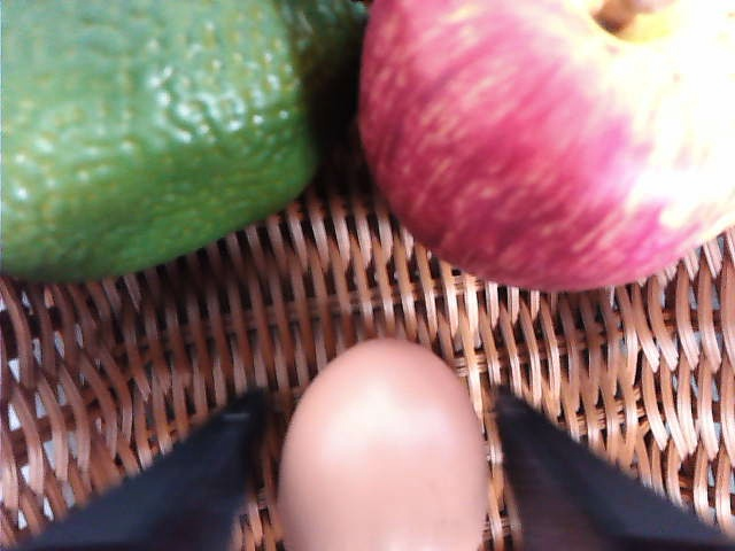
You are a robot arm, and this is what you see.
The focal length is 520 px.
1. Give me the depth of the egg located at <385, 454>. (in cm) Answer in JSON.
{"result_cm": 9.3}
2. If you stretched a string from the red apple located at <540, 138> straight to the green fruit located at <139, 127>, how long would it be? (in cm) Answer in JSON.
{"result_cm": 5.5}
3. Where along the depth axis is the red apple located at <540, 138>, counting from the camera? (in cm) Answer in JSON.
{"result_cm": 6.0}
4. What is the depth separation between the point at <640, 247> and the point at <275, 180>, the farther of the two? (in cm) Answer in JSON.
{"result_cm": 2.8}
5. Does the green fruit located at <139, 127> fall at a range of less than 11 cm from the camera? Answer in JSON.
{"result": true}
